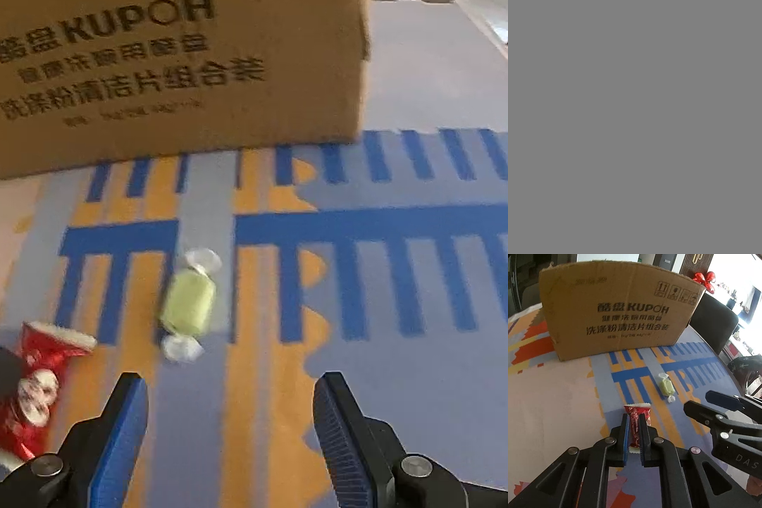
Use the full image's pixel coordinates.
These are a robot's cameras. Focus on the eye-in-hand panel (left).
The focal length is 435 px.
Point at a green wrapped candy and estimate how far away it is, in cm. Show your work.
Location: (187, 304)
Edges: (164, 298), (212, 310)
Apparent size = √((212 − 164)² + (310 − 298)²) = 49 px
True size ≈ 1.9 cm
Depth = focal length × true size ÷ apparent size = 435 × 1.9 ÷ 49 = 16.9 cm
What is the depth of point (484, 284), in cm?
15.9
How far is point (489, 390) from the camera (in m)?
0.14
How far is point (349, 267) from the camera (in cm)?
17.5
